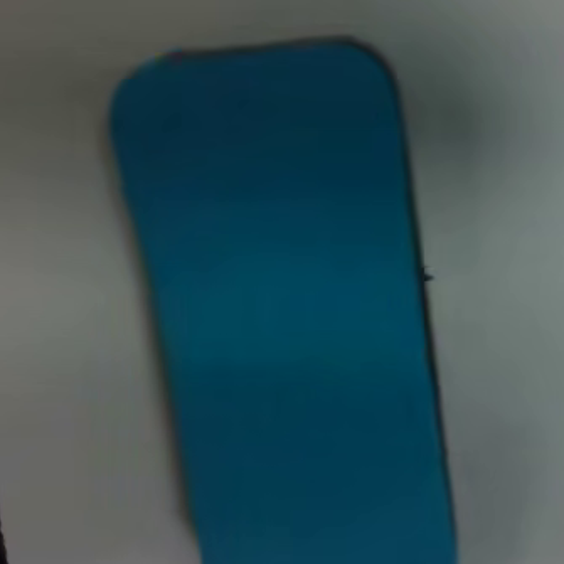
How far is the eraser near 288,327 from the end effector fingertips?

8.0 centimeters

